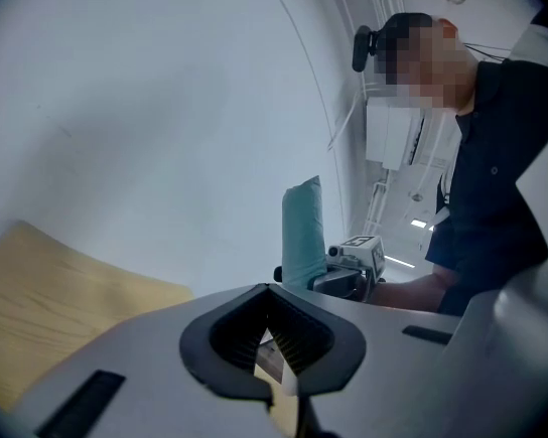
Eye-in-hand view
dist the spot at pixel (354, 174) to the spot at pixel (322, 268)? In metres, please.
They're about 2.58 m apart.
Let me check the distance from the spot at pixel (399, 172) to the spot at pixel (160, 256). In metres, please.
About 3.70 m.
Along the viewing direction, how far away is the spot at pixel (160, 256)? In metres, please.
It's 0.44 m away.
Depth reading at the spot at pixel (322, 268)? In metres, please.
Somewhere near 0.20 m.
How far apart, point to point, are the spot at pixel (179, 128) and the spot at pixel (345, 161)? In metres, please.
Around 1.83 m, point to point.
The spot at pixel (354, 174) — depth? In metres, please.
About 2.30 m.
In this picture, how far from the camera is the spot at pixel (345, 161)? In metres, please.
The spot at pixel (345, 161) sits about 1.71 m away.
